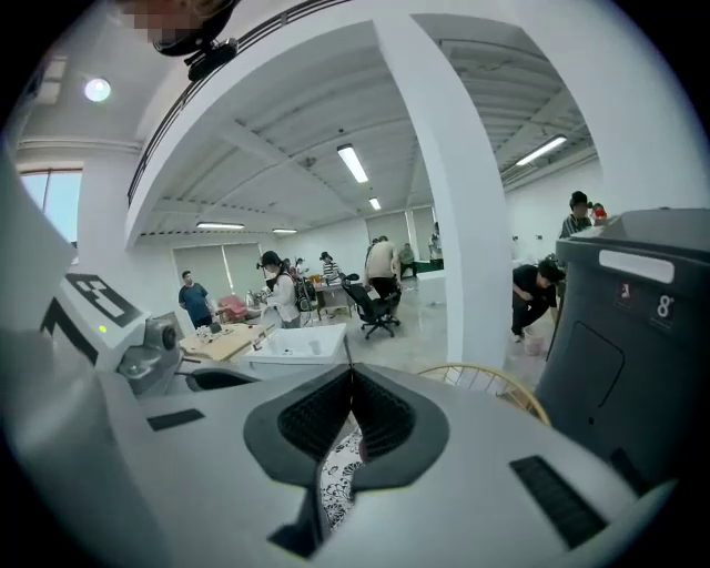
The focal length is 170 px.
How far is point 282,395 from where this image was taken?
6.5 cm

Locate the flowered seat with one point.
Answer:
(336, 472)

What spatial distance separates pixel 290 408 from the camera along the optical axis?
5.9 centimetres
